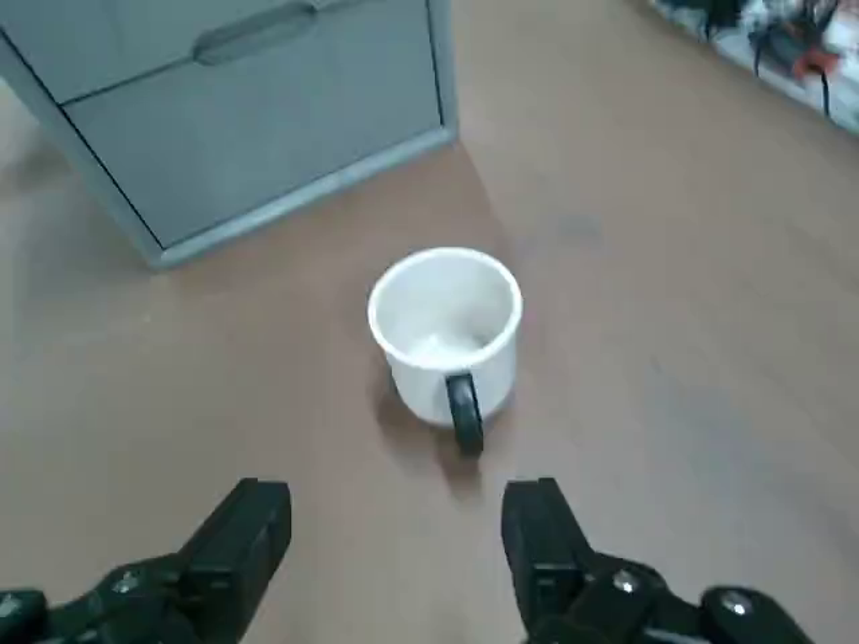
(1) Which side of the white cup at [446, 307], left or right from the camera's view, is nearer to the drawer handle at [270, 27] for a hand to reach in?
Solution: Left.
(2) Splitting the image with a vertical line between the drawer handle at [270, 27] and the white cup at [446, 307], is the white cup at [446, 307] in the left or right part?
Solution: Right.
